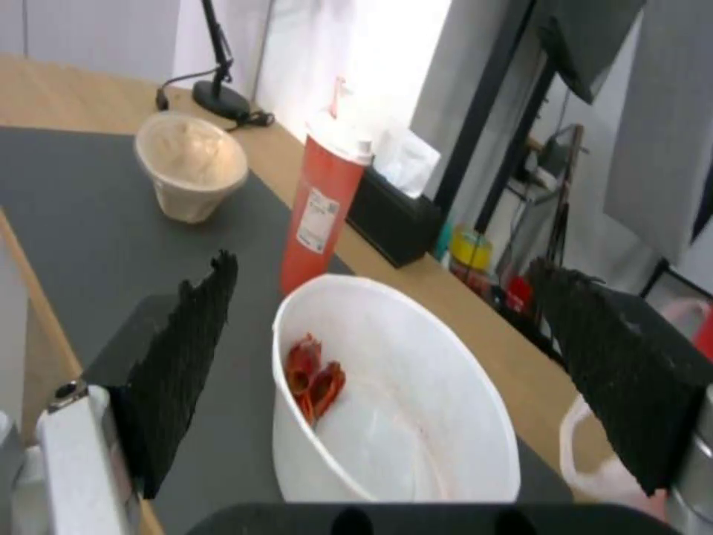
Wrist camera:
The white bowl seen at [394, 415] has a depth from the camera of 0.42m.
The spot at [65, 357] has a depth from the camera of 0.32m.
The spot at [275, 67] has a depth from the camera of 1.08m.
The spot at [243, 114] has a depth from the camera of 0.91m.
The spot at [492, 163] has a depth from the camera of 1.37m.
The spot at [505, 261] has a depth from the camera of 2.03m.
